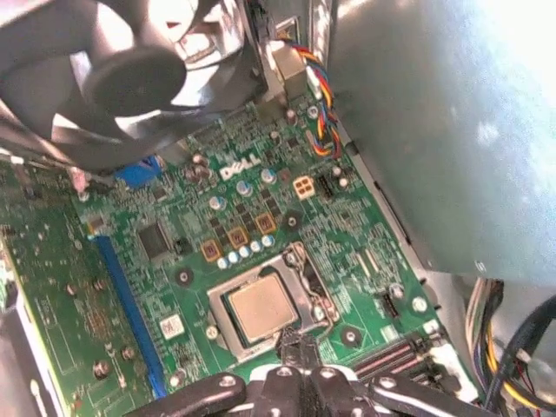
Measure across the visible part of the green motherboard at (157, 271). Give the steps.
Actual size ~ 18.8 cm
Edge pixels: (27, 303), (383, 216)
Size in pixels = sqrt((383 - 27)**2 + (303 - 216)**2) = 366 px
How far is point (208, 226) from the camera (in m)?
0.219
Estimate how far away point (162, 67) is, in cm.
12.2
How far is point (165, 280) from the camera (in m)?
0.218
